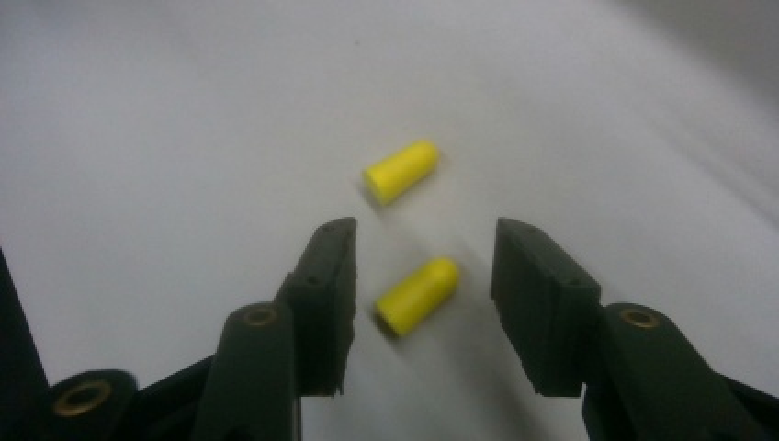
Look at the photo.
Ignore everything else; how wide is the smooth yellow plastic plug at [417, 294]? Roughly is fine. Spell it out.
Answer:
one centimetre
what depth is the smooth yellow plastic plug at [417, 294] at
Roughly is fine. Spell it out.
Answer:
eleven centimetres
